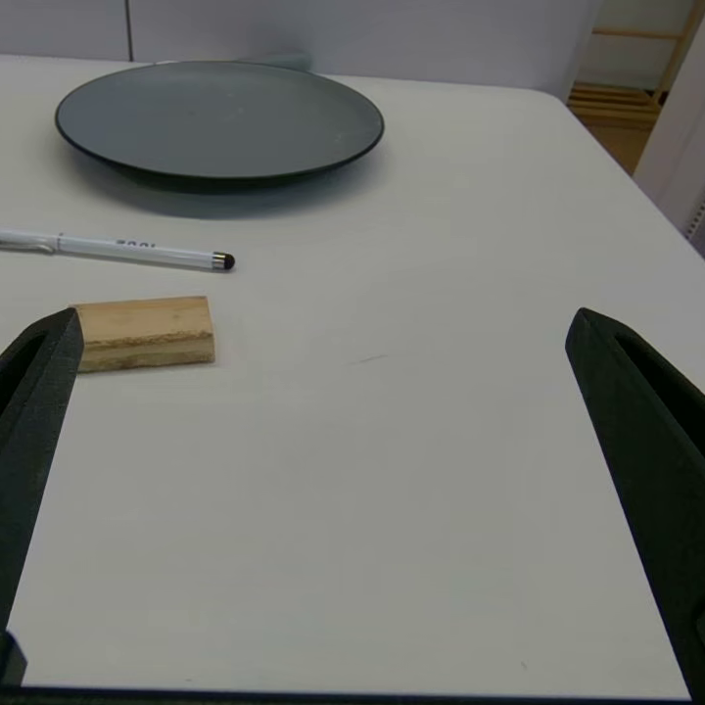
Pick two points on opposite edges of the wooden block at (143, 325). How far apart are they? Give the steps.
Physical span ≈ 2.9 cm
Edge pixels: (142, 299), (147, 366)
Span in the image = √((147 - 142)² + (366 - 299)²) = 67 px
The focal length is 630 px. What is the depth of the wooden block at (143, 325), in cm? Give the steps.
Depth = focal length × physical span / span in the image = 630 × 2.9 / 67 = 27.3 cm
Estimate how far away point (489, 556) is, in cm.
19.4
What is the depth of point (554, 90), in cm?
59.2
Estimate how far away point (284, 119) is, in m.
0.47
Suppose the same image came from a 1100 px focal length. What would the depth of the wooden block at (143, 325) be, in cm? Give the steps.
Depth = focal length × physical span / span in the image = 1100 × 2.9 / 67 = 47.6 cm
